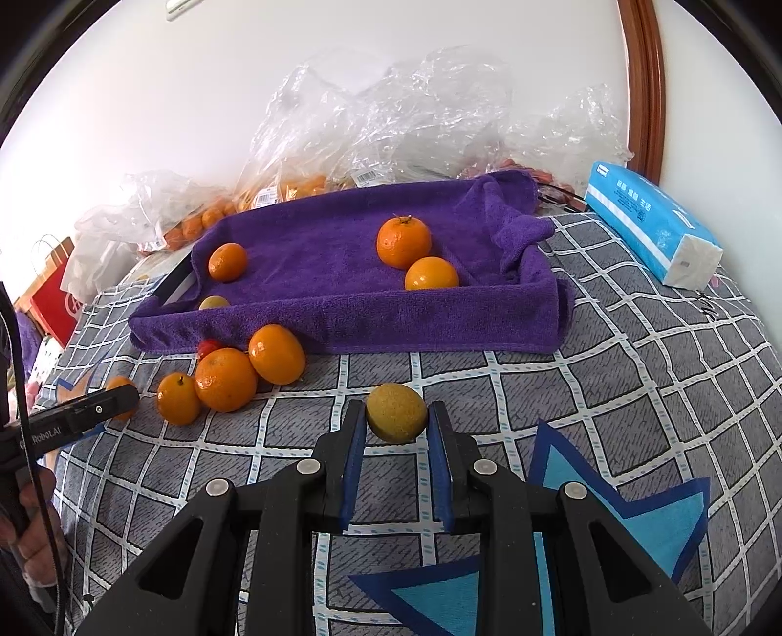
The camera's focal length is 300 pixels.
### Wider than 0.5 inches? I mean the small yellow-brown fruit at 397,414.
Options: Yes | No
Yes

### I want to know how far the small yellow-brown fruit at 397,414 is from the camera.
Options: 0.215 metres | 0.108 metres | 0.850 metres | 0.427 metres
0.108 metres

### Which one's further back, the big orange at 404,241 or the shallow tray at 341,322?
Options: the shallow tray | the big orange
the big orange

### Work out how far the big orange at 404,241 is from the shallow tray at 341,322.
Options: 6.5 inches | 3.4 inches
3.4 inches

